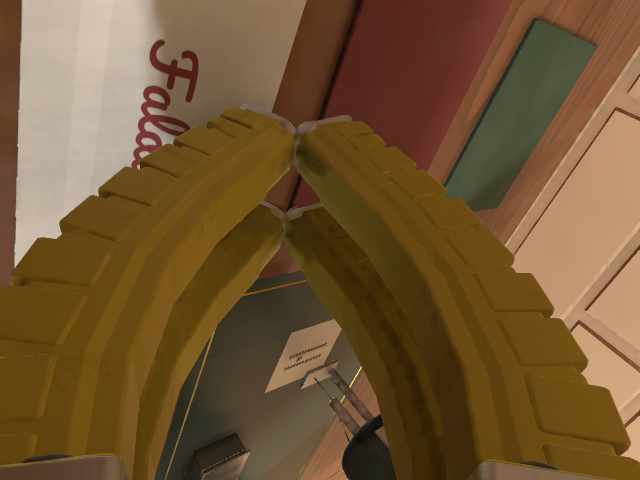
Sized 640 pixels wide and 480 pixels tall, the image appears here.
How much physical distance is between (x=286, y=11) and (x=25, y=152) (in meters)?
0.084

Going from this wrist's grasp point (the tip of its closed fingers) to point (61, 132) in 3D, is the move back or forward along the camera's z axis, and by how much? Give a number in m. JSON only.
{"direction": "back", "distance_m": 0.021}

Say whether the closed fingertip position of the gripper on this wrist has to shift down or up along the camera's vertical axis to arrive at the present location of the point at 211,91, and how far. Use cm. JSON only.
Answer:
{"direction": "up", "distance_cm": 2.8}

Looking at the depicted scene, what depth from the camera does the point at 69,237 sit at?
0.083 metres

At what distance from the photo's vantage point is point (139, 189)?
9.5cm

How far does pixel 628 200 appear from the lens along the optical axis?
1.311ft

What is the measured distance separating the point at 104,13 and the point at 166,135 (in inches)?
1.52

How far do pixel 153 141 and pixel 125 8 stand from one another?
0.126 ft

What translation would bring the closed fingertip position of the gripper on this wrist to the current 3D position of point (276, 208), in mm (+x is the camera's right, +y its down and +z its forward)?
(-4, 8, 1)

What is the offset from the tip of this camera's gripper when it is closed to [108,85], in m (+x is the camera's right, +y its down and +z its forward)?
(-0.047, -0.023, -0.021)

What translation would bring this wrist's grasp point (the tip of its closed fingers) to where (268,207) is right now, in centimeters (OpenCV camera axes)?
(-0.7, 0.8, 0.1)

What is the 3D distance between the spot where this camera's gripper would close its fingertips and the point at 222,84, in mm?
37

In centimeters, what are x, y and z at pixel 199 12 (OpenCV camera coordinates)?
(-3.3, -6.2, 12.8)

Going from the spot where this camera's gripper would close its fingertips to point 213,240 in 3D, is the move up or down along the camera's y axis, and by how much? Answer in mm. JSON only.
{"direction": "down", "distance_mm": 18}

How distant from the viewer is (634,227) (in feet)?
1.307

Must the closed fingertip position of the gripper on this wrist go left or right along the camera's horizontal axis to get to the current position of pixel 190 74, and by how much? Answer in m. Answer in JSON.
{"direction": "left", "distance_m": 0.028}

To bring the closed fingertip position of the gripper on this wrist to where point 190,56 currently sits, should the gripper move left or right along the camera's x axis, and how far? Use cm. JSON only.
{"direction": "left", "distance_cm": 2.7}

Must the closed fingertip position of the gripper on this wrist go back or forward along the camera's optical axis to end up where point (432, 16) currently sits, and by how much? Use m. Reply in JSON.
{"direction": "forward", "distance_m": 0.037}

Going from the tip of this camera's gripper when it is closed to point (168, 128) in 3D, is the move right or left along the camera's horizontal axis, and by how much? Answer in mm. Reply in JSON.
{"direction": "left", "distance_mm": 37}

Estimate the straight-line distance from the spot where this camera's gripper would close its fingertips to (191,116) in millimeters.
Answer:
37
